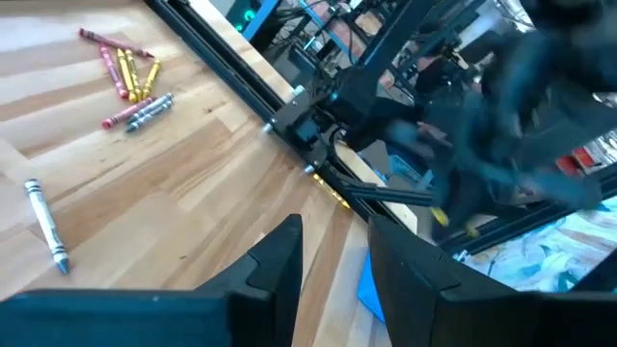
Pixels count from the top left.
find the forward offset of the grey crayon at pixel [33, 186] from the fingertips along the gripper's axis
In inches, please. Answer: 6 inches.
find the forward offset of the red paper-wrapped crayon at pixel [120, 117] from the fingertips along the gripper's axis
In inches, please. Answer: 11 inches.
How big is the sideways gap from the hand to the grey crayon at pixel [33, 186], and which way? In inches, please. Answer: 10 inches to the left.
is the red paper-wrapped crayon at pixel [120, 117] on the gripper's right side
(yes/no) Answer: No
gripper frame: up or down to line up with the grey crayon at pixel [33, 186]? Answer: Down.
